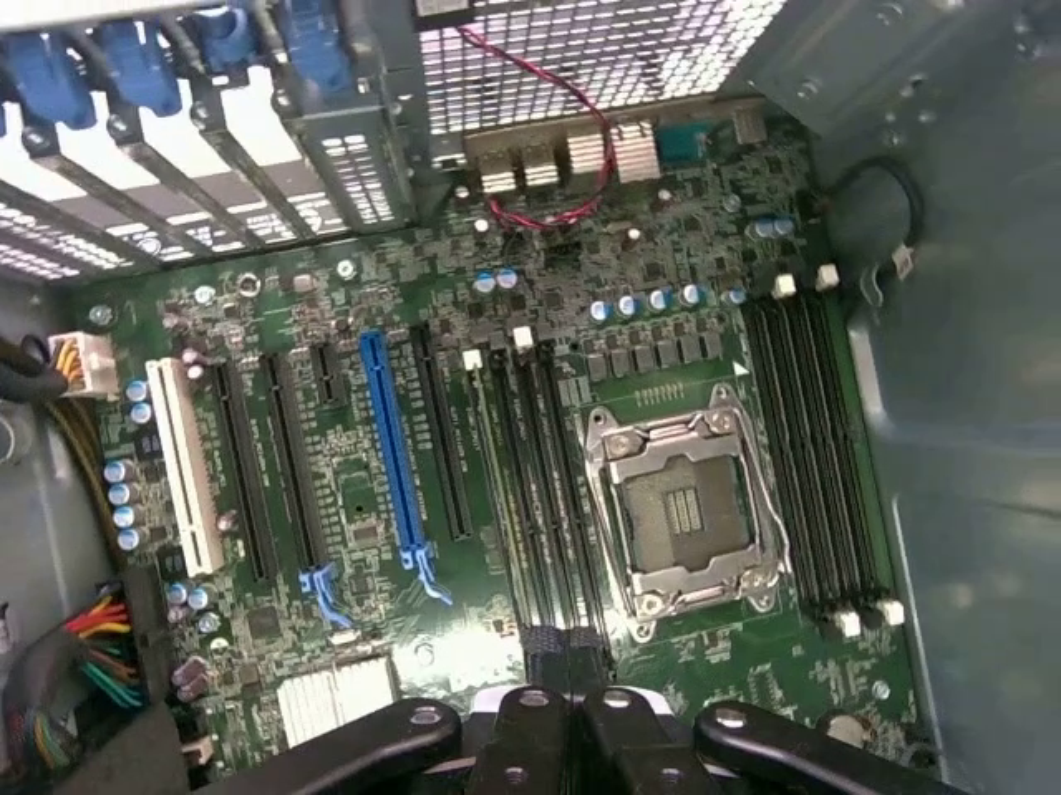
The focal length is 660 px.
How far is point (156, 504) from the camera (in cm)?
26.5
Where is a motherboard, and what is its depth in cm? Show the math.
Position in the image: (410, 451)
Edges: (157, 573), (860, 428)
Apparent size = sqrt((860 - 157)**2 + (573 - 428)**2) = 718 px
True size ~ 30.8 cm
Distance from the camera = focal length * true size / apparent size = 660 * 30.8 / 718 = 28.3 cm
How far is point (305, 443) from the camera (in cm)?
27.3
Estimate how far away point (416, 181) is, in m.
0.267
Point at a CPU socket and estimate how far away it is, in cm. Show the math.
Position in the image: (690, 534)
Edges: (664, 417), (709, 605)
Apparent size = sqrt((709 - 664)**2 + (605 - 417)**2) = 193 px
True size ~ 8.4 cm
Distance from the camera = focal length * true size / apparent size = 660 * 8.4 / 193 = 28.7 cm
